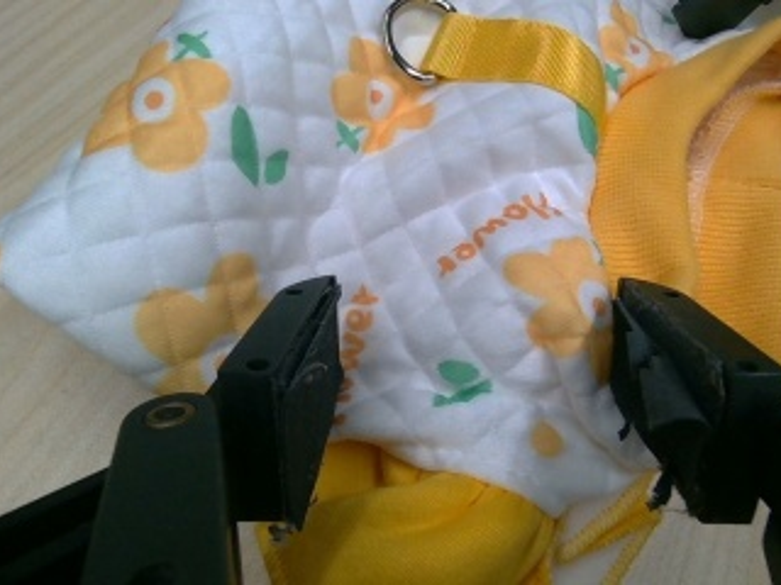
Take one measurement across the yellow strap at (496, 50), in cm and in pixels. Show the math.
Physical size ≈ 3.9 cm
Opposite edges: (437, 29), (605, 90)
Size in pixels = √((605 − 437)² + (90 − 29)²) = 179 px
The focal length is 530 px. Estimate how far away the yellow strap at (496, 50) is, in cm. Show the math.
Depth = focal length × physical size / size in pixels = 530 × 3.9 / 179 = 11.5 cm
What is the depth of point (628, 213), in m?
0.101
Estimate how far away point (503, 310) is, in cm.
8.9
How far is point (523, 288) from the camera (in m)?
0.089
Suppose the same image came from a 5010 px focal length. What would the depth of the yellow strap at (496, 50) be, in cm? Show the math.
Depth = focal length × physical size / size in pixels = 5010 × 3.9 / 179 = 109.2 cm
